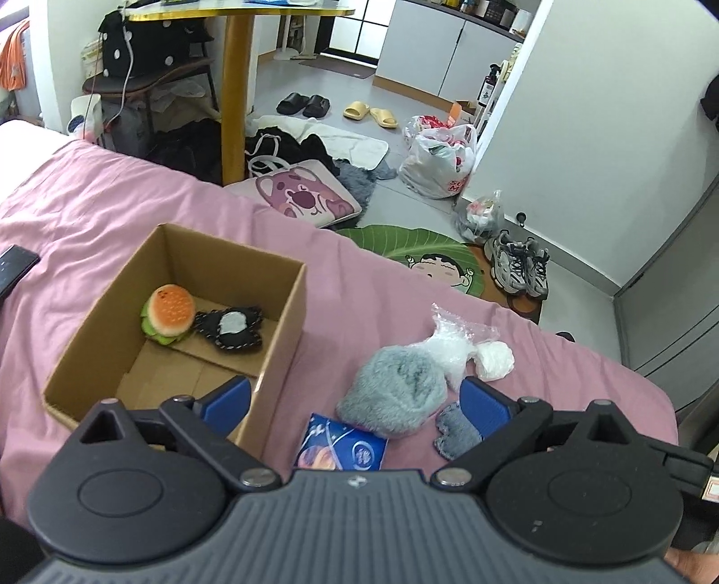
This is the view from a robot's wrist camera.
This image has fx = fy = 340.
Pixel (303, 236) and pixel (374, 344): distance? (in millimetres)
160 mm
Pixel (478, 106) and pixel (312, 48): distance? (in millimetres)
1884 mm
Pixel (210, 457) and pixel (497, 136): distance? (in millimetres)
1235 mm
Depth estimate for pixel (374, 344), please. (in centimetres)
33.5 cm
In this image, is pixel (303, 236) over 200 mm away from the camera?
yep
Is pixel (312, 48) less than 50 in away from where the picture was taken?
nope
